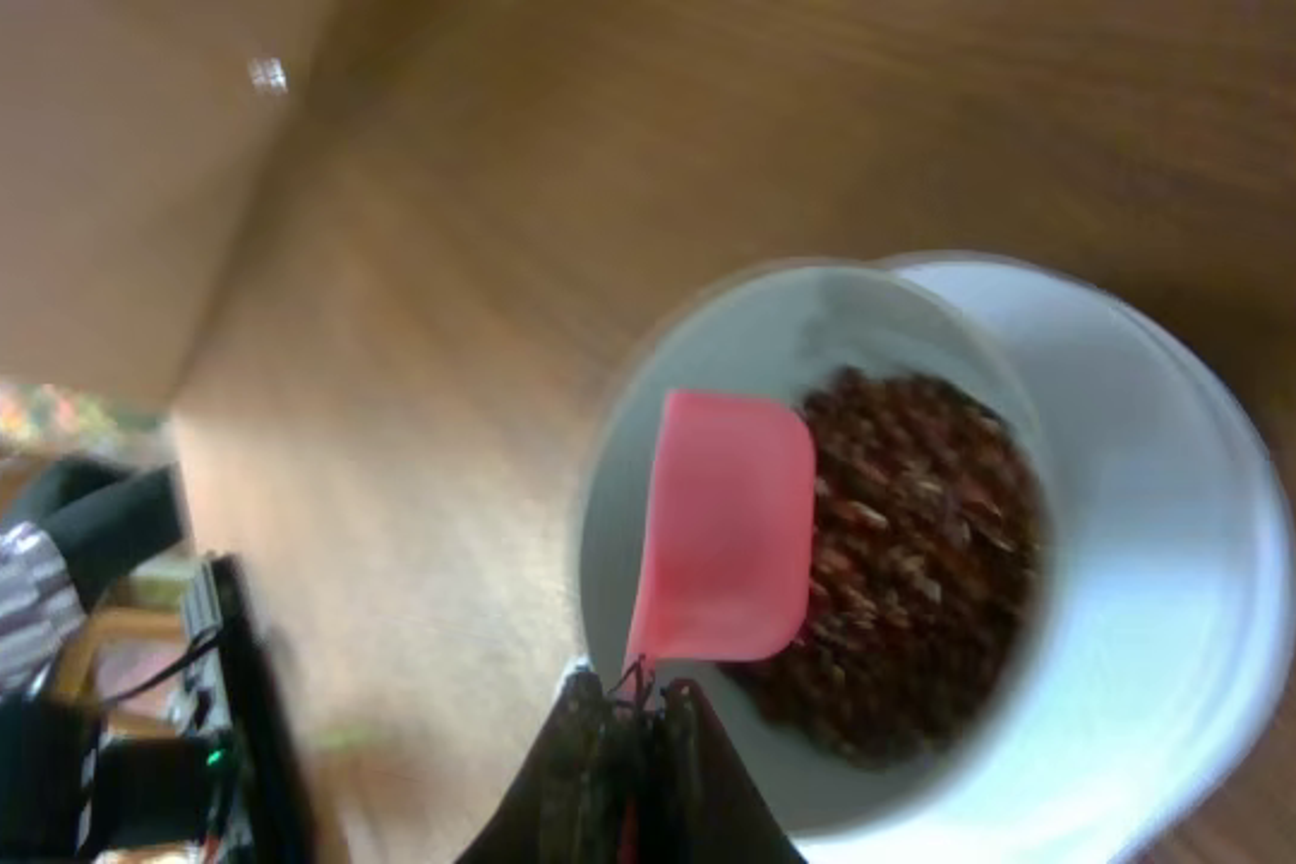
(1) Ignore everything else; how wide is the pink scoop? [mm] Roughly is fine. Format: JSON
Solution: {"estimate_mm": 22}
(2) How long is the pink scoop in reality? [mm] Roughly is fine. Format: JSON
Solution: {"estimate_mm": 36}
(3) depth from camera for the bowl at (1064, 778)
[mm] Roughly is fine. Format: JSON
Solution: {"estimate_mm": 160}
